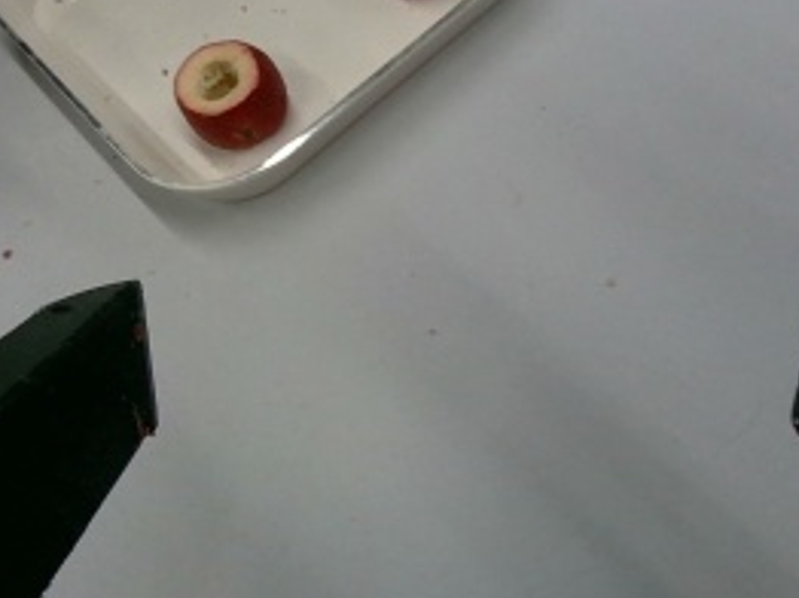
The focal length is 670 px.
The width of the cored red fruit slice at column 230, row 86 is 1.1 inches.
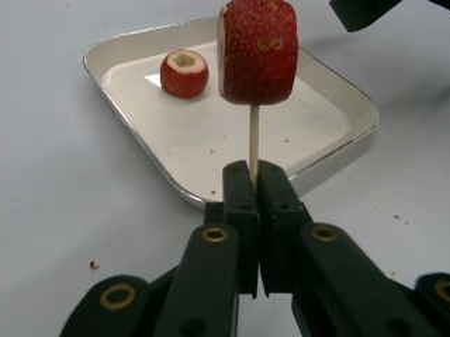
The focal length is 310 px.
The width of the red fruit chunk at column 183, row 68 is 1.2 inches.
